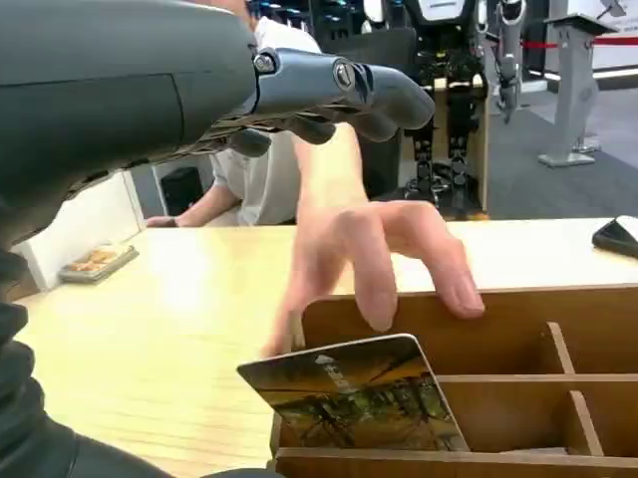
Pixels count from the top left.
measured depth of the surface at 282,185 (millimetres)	837
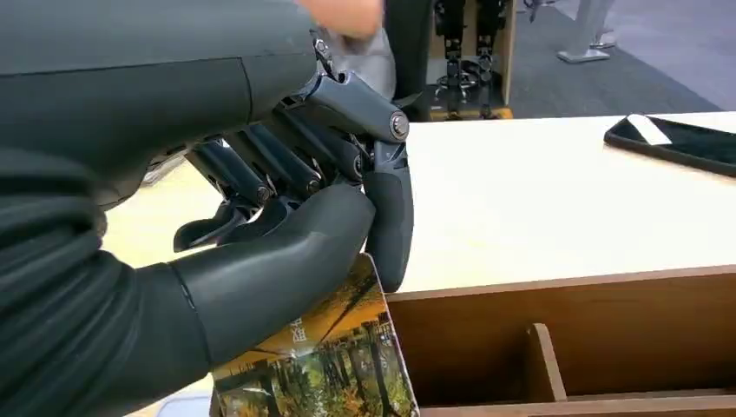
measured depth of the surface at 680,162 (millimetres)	390
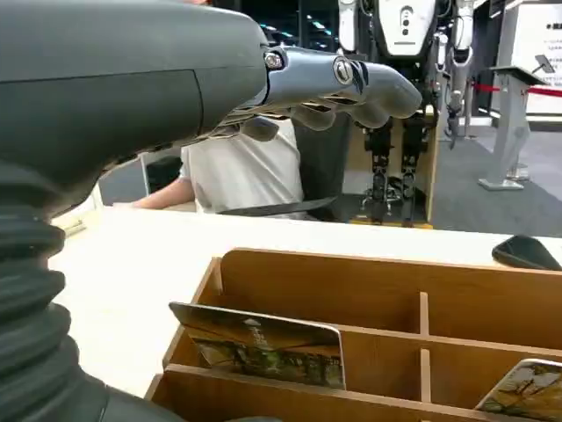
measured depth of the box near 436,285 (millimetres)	152
